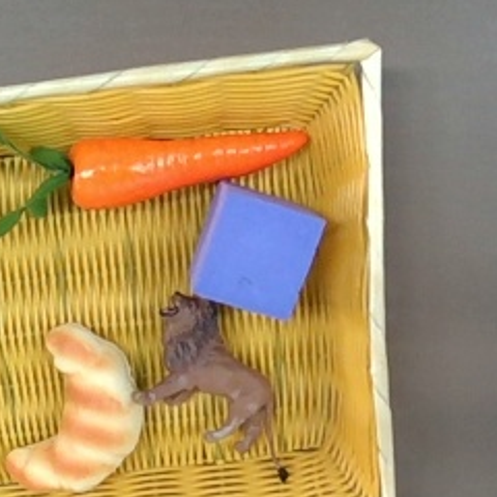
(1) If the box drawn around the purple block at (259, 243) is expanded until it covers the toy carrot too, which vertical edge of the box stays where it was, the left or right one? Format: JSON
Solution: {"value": "right"}
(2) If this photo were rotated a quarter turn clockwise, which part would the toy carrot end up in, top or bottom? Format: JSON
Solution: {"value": "top"}
